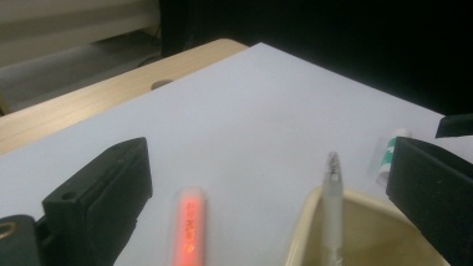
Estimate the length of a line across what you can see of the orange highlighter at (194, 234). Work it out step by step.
Actual size ~ 2.3 cm
Opposite edges: (177, 234), (204, 235)
Apparent size = sqrt((204 - 177)**2 + (235 - 234)**2) = 27 px
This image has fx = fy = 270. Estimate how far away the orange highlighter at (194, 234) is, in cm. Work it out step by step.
Depth = focal length * actual size / apparent size = 270 * 2.3 / 27 = 23.0 cm
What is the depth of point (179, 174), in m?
0.292
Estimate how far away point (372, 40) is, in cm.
82.8
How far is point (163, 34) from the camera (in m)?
1.544
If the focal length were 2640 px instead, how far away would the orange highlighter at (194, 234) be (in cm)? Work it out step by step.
Depth = focal length * actual size / apparent size = 2640 * 2.3 / 27 = 224.9 cm
